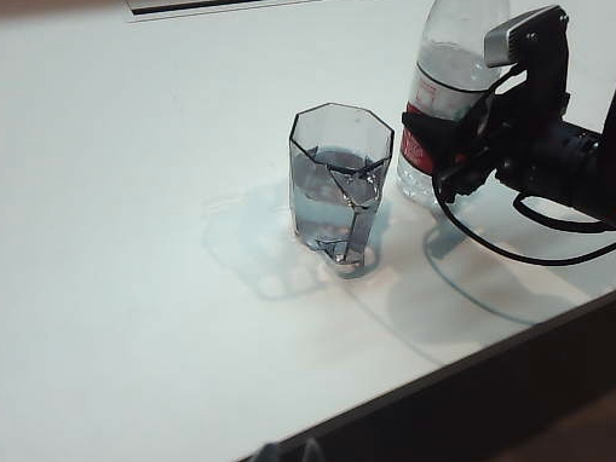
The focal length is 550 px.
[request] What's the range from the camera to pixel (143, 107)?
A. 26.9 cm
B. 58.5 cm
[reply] B.
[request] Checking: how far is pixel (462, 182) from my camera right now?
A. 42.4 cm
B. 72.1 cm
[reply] A.
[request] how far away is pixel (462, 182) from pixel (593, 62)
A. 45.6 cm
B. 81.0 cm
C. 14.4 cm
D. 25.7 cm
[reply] A.
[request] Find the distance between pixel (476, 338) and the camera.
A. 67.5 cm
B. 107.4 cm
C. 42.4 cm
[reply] C.
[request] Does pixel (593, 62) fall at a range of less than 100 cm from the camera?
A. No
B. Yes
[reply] B.
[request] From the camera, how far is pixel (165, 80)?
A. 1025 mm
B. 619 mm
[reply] B.
